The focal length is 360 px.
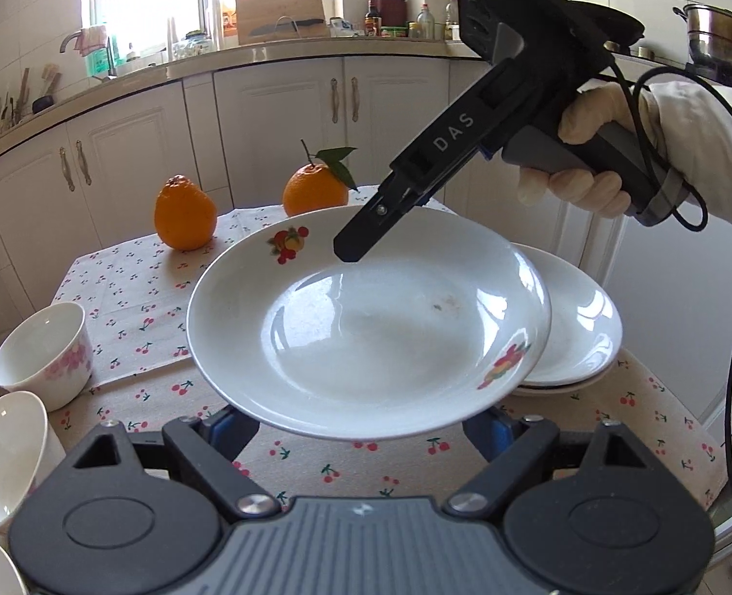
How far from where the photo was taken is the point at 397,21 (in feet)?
3.88

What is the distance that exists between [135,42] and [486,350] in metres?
1.67

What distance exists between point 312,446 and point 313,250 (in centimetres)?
12.3

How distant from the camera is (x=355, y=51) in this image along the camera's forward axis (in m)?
0.88

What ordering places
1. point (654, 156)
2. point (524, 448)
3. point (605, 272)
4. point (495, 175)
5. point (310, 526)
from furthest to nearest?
point (495, 175) > point (605, 272) > point (654, 156) > point (524, 448) > point (310, 526)

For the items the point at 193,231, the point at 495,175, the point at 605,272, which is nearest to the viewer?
the point at 193,231

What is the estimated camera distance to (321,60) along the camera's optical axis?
35.01 inches

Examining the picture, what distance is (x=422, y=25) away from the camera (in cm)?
107.9

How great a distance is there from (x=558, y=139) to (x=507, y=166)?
90.4cm

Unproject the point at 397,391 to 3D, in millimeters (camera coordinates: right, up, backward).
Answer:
(14, -41, -153)

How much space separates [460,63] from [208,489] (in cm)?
126.0

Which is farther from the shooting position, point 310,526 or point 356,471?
point 356,471

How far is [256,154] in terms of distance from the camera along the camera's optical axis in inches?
38.84

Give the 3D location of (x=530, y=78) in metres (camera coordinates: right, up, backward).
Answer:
(0.077, 0.104, -0.135)

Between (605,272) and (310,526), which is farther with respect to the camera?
(605,272)

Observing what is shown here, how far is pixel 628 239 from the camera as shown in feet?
2.12

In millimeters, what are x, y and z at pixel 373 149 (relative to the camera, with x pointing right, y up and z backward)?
(26, 487, -1119)

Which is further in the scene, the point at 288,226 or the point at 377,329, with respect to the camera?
the point at 288,226

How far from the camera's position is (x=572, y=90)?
15.5cm

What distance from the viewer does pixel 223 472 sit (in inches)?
2.63

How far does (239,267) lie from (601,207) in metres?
0.21

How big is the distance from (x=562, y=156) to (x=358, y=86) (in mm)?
995

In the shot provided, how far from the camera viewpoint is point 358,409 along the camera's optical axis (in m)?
0.14
